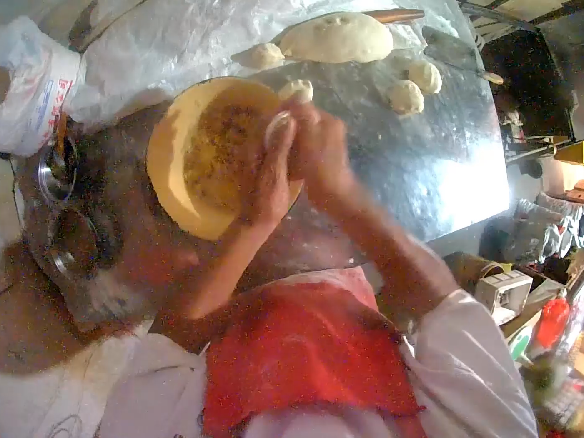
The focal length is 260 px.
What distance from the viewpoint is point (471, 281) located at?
3.345 ft

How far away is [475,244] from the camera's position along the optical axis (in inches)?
50.30

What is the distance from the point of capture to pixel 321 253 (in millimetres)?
531

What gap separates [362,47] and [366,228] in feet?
1.251

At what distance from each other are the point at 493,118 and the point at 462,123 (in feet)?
0.449

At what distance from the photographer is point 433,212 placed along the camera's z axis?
54.3 cm

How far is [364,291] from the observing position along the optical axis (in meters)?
0.503

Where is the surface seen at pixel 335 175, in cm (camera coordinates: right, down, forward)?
(4.6, -4.5, 26.5)

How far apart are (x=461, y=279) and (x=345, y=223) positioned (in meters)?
1.133

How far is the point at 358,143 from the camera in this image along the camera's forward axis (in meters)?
0.517

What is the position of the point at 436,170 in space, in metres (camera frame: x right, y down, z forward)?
(0.341, -0.113, 0.532)

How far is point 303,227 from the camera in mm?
517

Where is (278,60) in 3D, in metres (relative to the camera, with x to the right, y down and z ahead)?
(-0.032, -0.311, 0.437)

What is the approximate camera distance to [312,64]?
0.470 m

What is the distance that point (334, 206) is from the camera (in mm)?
274
